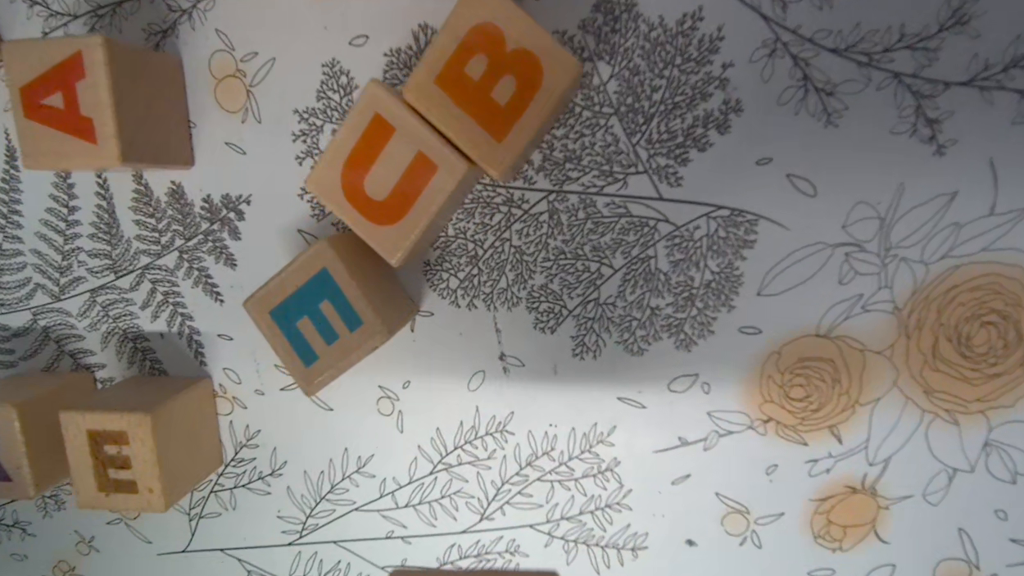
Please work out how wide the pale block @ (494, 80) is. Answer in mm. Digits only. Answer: 31
